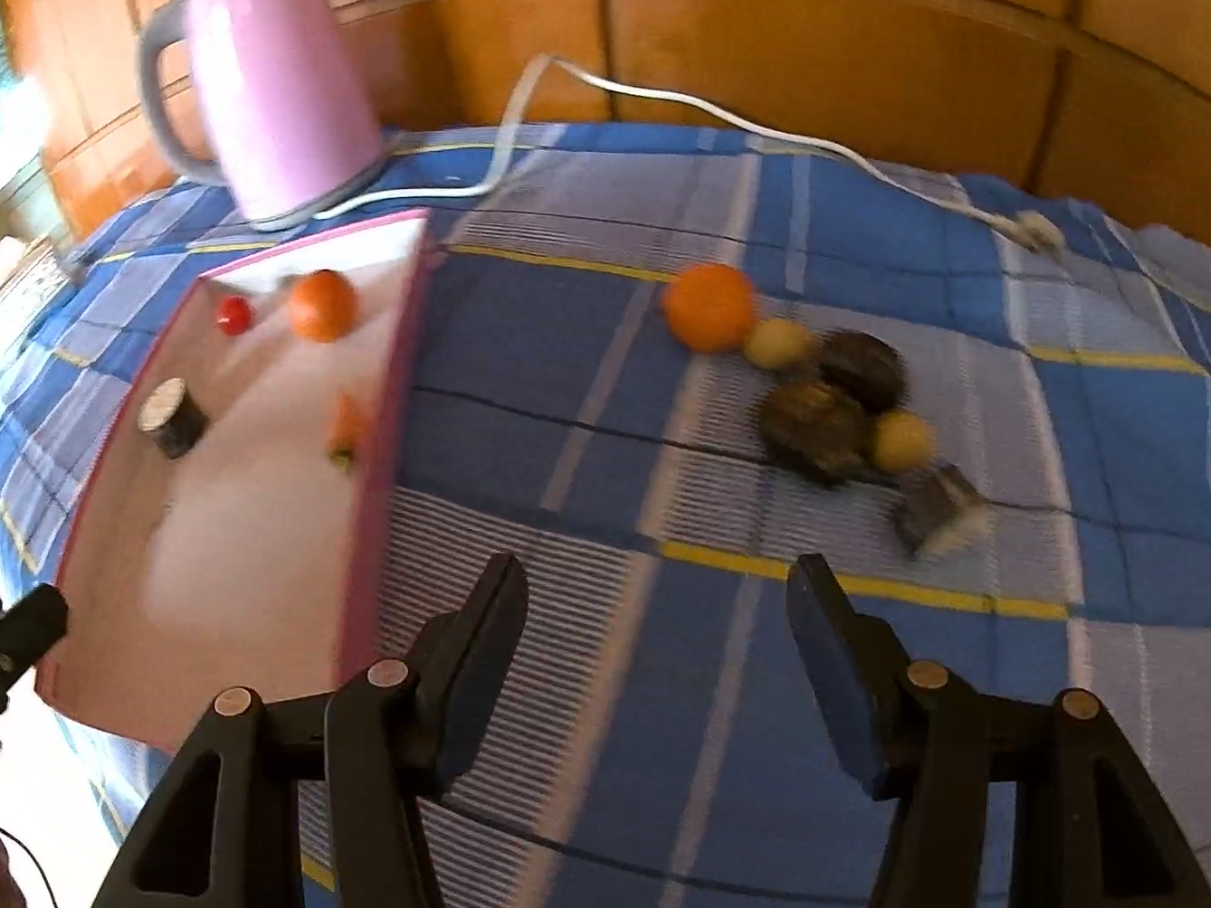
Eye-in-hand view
**Any idea how wide the tangerine at (710, 300) is?**
approximately 4.0cm

**Determine whether the blue checked cloth or the pink tray is closer to the camera.**
the blue checked cloth

